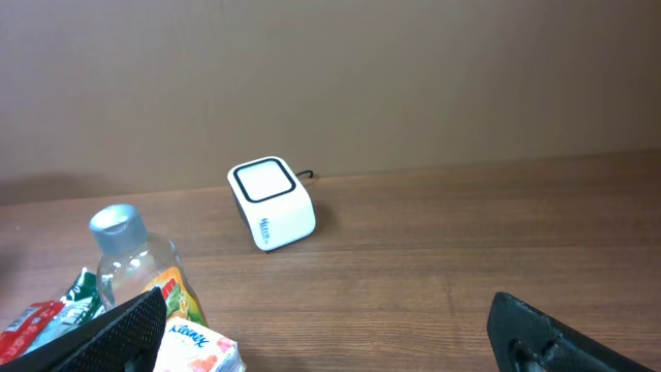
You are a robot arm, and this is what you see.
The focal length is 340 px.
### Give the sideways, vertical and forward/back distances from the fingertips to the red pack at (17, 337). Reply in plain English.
To touch the red pack at (17, 337), the robot must shift its gripper 10.9 in to the left, 6.9 in down and 5.5 in forward.

